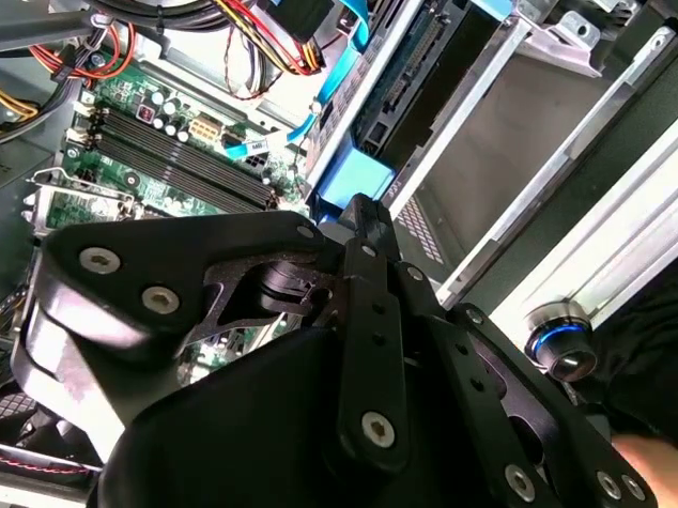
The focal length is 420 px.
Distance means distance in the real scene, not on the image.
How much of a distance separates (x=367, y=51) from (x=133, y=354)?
0.184m

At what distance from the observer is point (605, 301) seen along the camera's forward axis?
42.8 centimetres

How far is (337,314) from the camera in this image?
0.308 ft

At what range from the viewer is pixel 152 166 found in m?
0.311

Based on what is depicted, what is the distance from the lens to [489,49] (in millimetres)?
160

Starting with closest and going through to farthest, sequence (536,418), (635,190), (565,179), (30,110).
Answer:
1. (536,418)
2. (565,179)
3. (30,110)
4. (635,190)

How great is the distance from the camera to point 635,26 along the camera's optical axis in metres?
0.144

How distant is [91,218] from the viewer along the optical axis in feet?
1.108

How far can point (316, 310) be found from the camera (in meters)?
0.117

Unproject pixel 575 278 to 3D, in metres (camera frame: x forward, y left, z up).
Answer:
(0.414, -0.232, -0.024)

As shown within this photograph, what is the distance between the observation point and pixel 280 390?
72 mm

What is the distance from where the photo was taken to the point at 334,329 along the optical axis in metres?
0.093

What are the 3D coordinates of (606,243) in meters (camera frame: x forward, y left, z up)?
(0.393, -0.250, 0.010)

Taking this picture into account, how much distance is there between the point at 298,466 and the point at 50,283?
48 millimetres

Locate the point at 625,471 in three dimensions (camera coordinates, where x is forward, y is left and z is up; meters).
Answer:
(0.089, -0.060, -0.046)

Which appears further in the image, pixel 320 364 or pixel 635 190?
pixel 635 190

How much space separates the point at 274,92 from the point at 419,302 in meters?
0.236

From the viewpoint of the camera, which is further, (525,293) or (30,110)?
(525,293)

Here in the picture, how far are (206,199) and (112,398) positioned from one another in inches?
10.99

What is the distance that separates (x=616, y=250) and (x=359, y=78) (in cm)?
33.6

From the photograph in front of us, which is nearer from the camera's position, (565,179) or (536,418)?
(536,418)

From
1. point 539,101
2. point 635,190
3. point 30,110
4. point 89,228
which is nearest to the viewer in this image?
point 89,228

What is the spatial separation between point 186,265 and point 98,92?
27.2 cm
